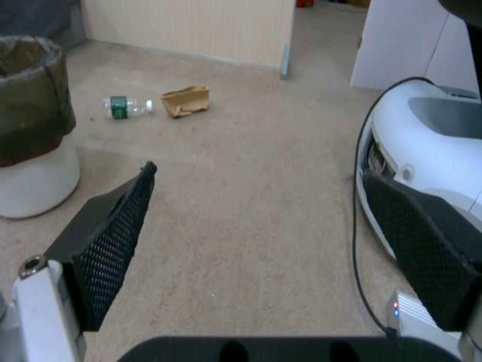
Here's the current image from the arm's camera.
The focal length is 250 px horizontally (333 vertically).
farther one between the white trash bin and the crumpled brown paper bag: The crumpled brown paper bag
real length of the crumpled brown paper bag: 185 millimetres
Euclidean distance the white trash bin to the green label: 422 millimetres
